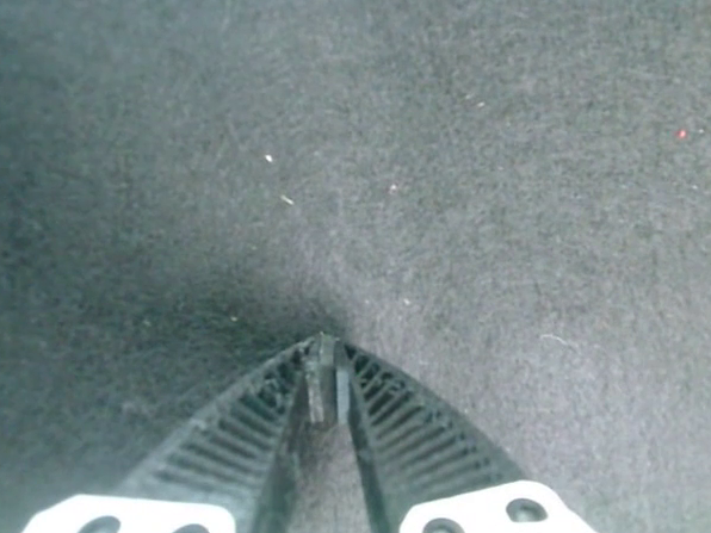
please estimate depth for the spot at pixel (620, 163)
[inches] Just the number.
5.4
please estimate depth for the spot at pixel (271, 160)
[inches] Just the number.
5.0
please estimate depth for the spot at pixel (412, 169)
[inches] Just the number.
5.1
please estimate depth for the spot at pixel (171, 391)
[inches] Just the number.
5.1
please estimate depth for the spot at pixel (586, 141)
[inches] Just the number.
5.4
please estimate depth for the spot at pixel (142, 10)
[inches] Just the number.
4.7
